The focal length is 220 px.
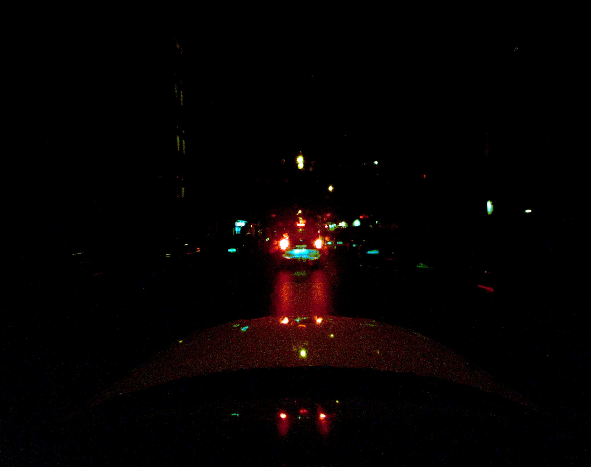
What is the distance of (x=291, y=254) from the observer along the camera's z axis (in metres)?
9.93

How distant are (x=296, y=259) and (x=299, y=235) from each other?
3.54 ft

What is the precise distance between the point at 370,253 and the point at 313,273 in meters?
2.13

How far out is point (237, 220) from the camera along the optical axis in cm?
2487

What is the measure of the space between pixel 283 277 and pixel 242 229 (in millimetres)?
23676

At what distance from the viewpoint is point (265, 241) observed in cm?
2920

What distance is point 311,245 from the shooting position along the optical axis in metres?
9.97

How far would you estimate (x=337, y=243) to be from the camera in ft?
45.7

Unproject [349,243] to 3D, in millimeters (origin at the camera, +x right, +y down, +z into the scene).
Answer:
(2504, 578, 11076)

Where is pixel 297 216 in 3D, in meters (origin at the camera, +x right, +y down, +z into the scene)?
(-0.11, -0.68, 10.05)

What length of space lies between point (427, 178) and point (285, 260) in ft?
57.1

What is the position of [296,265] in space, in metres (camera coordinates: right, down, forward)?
(-0.12, 1.49, 9.89)

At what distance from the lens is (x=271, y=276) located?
7853mm

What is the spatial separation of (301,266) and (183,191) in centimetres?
1168

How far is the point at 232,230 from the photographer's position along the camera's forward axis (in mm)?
25276

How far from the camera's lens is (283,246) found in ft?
33.1

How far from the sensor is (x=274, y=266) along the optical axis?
391 inches
